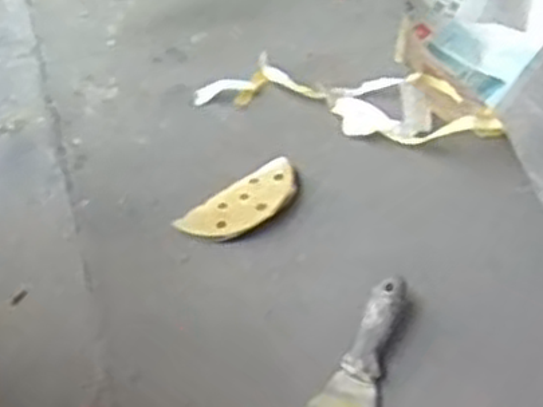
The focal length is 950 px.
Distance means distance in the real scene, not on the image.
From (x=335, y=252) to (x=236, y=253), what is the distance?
9.9 centimetres

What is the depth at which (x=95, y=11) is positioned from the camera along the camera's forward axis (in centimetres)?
120.8

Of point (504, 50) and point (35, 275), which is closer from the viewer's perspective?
point (35, 275)

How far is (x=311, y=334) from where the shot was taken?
89.9 cm

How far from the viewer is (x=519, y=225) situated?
37.73 inches

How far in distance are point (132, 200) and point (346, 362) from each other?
303 mm

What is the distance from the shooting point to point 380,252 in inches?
37.04

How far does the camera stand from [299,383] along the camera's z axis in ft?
2.839

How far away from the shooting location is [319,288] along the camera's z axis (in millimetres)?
928

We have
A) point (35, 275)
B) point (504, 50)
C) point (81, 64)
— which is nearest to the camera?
point (35, 275)

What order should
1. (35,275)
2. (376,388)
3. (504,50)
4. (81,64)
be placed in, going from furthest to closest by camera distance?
(81,64) → (504,50) → (35,275) → (376,388)

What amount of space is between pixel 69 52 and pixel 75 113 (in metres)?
0.104

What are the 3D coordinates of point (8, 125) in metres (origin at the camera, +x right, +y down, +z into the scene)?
(-0.304, -0.091, 1.098)

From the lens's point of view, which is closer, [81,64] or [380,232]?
[380,232]

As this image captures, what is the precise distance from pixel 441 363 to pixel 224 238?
0.254 m

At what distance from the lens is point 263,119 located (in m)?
1.077

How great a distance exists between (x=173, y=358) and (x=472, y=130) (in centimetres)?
40.3

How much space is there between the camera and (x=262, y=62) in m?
1.120

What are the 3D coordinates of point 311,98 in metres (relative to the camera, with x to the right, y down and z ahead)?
(0.046, -0.121, 1.095)

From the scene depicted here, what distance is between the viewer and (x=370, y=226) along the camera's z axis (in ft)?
3.159

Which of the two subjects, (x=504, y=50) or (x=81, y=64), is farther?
(x=81, y=64)

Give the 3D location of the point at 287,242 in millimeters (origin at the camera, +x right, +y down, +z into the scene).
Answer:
(16, 39, 952)

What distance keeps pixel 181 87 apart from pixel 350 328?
1.243 feet
